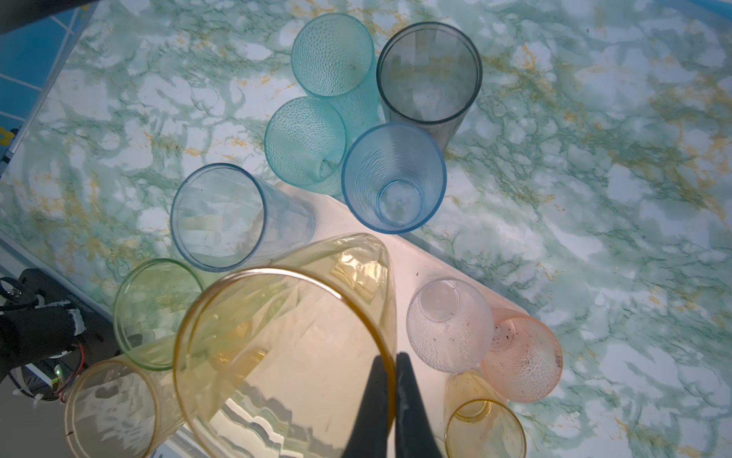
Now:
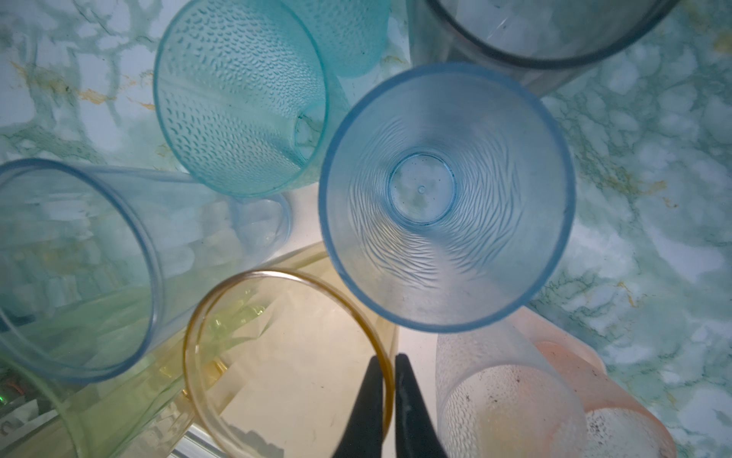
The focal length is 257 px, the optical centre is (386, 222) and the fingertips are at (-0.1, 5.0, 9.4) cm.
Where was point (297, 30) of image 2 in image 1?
[332, 113]
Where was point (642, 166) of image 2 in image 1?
[537, 185]
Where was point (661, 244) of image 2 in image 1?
[559, 235]
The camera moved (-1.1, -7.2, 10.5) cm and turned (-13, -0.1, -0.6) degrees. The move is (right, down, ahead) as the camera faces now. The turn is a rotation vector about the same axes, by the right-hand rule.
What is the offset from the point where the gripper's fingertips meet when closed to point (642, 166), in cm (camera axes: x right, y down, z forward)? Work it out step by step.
Same point in image 1: (537, 185)
Lens distortion: small
With the camera's turn undone = (537, 185) rotated by (13, 0.1, 0.6) degrees = (548, 124)
Shift in x = 548 - 642 = -94 px
Pixels from centre = 548 - 386 = 162 px
Depth = (focal length * move right - pixels from centre * move ahead) / shift = (257 * (-1.1) - 162 * 10.5) / (-94) = (-282.7 - 1701) / (-94) = -1983.7 / (-94) = 21.1 cm
Right of the camera ~ 21.0 cm
Down from the camera ~ -4.3 cm
Offset = (right, down, depth) - fingertips = (21.0, -4.3, 21.1) - (-0.1, 5.0, 9.4) = (21.1, -9.3, 11.7) cm
Would closing now pinch that exact spot? no
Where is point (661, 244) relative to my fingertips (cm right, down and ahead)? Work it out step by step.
Same point in image 1: (559, 235)
Lens distortion: small
With the camera's turn undone = (559, 235) rotated by (13, 0.1, 0.6) degrees = (562, 178)
Shift in x = 562 - 661 = -99 px
Pixels from centre = 562 - 386 = 176 px
Depth = (focal length * move right - pixels from centre * move ahead) / shift = (257 * (-1.1) - 176 * 10.5) / (-99) = (-282.7 - 1848) / (-99) = -2130.7 / (-99) = 21.5 cm
Right of the camera = (x - centre x) * depth / focal length = (661 - 386) * 21.5 / 257 = 23.0 cm
Down from the camera = (y - centre y) * depth / focal length = (244 - 222) * 21.5 / 257 = 1.8 cm
Offset = (right, down, depth) - fingertips = (23.0, 1.8, 21.5) - (-0.1, 5.0, 9.4) = (23.1, -3.2, 12.1) cm
Would closing now pinch that exact spot? no
